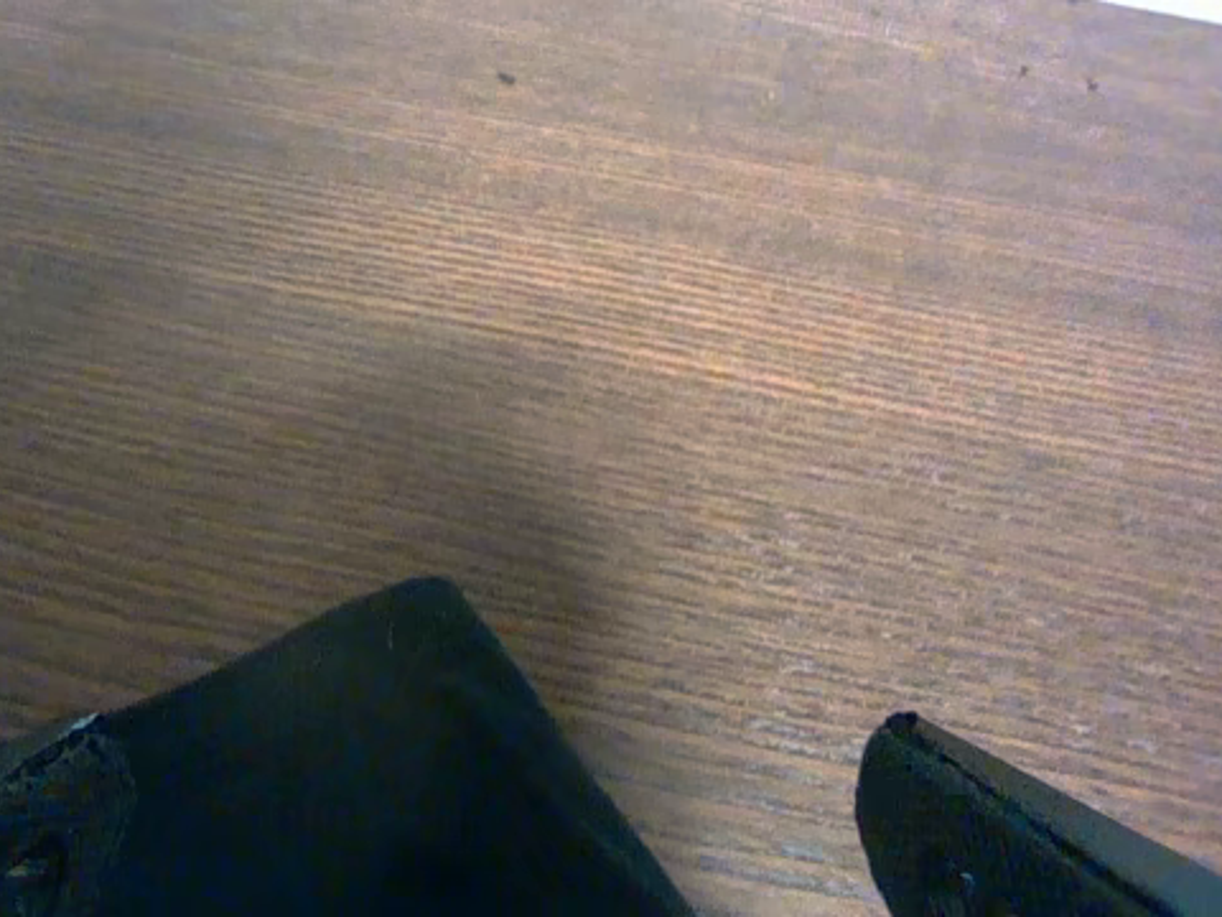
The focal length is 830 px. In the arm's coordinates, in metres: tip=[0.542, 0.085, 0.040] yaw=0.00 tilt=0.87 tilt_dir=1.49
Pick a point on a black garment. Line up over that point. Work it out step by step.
Black garment: pixel (362, 785)
Where the gripper would land: (463, 784)
Error right in the image ≈ -0.016 m
Error up in the image ≈ 0.000 m
Image right, in the arm's axes = (cos(yaw), sin(yaw)) = (cos(0.00), sin(0.00)) = (1.000, 0.000)
Image up, in the arm's axes = (-sin(yaw), cos(yaw)) = (0.000, 1.000)
Move = error right · image right + error up · image up = -0.016 · (1.000, 0.000) + 0.000 · (0.000, 1.000) = (-0.016, 0.000) m
New position = tip + move = (0.542, 0.085) + (-0.016, 0.000) = (0.526, 0.085) m
Distance to move = √((-0.016)² + 0.000²) = 0.016 m
Lined up to begin with (within 0.02 m)? 0.016 < 0.02, so yes
